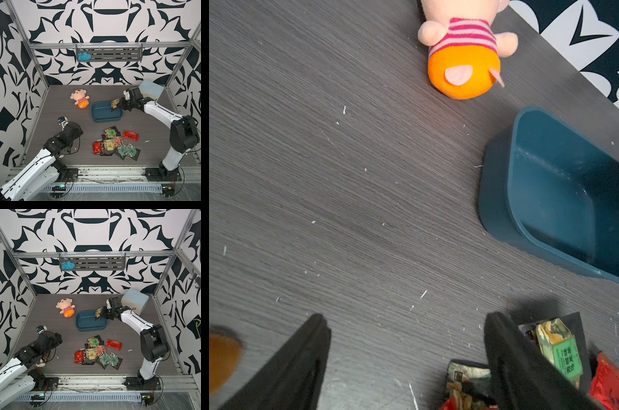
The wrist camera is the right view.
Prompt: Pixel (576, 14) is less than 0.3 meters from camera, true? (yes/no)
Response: No.

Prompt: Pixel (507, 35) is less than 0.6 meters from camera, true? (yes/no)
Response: Yes.

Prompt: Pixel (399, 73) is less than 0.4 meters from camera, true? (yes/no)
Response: Yes.

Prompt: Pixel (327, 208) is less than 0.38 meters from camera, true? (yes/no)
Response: Yes.

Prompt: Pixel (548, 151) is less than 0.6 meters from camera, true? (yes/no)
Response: Yes.

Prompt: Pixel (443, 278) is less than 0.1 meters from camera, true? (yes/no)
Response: No.

